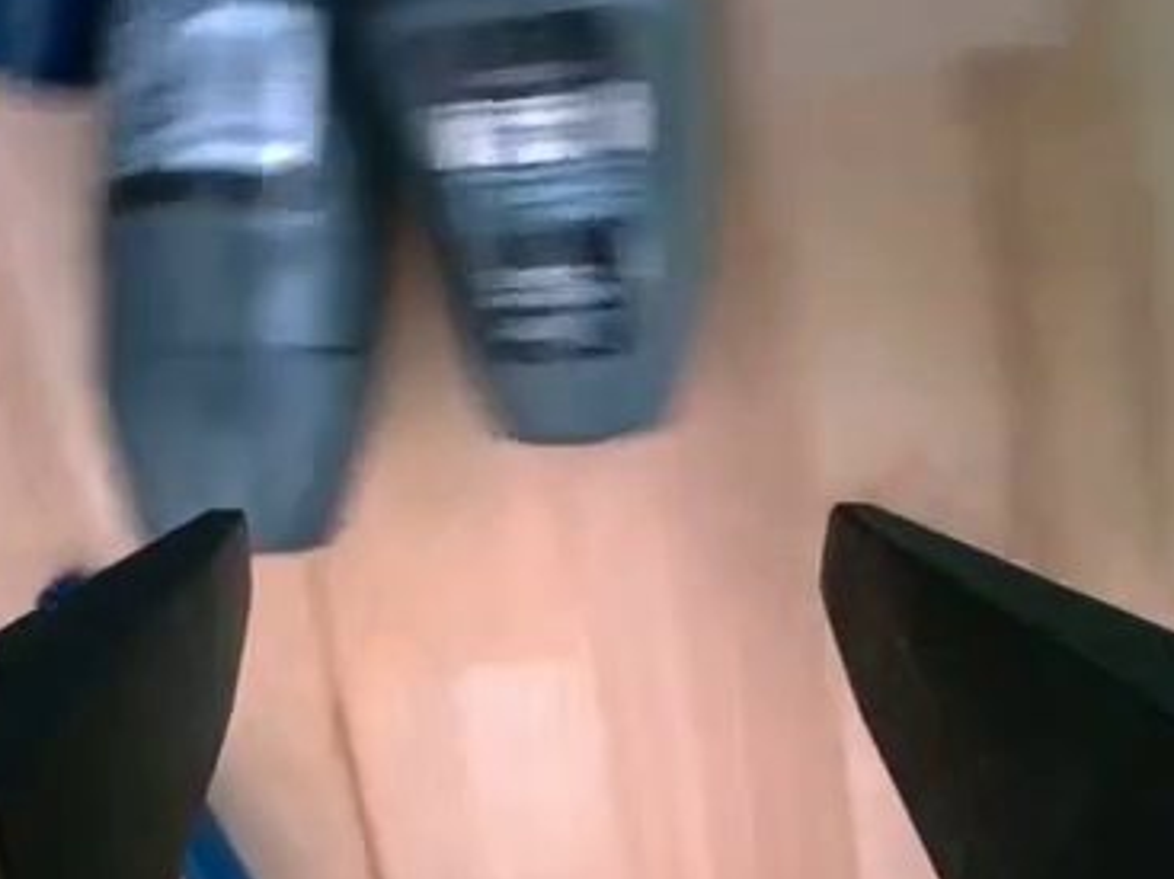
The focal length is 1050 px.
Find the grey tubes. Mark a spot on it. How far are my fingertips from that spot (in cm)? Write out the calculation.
Where the fingertips would meet: pixel (564, 572), depth ≈ 10.9 cm
Grey tubes: pixel (532, 123), depth ≈ 13.0 cm
Ahead = object depth − fingertip depth = 13.0 − 10.9 = 2.1 cm
Right of the fingertips ≈ -0.2 cm
Down from the fingertips ≈ -5.2 cm
Straight-line distance = √(ahead² + right² + down²) = √(2.1² + (-0.2)² + (-5.2)²) = 5.6 cm
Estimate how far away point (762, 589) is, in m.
0.182
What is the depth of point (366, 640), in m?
0.195
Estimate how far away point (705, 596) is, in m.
0.183
